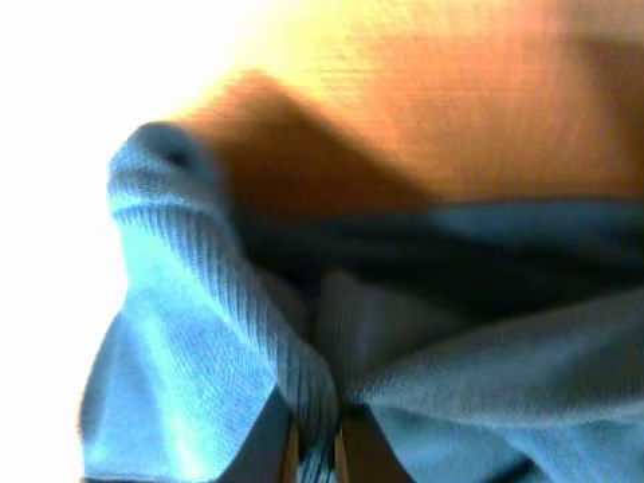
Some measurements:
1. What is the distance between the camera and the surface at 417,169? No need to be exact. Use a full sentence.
The surface at 417,169 lies at roughly 128 mm from the camera.
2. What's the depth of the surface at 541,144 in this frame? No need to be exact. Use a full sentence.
The camera is separated from the surface at 541,144 by 123 mm.
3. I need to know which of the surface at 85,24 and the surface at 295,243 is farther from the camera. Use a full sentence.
Between the surface at 85,24 and the surface at 295,243, the greater distance from the camera belongs to the surface at 295,243.
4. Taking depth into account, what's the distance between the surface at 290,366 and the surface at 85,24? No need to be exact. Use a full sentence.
A straight line from the surface at 290,366 to the surface at 85,24 would be 94 mm long.
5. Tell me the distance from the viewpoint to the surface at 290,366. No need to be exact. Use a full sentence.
The surface at 290,366 appears at a camera distance of 83 mm.
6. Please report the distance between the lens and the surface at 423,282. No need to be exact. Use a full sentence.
The scene depth at the surface at 423,282 is 140 mm.
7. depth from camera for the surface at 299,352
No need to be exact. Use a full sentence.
The camera sees the surface at 299,352 at a depth of 85 mm.
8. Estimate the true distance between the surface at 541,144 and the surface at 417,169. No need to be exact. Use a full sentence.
The surface at 541,144 and the surface at 417,169 sit about 35 mm from each other.
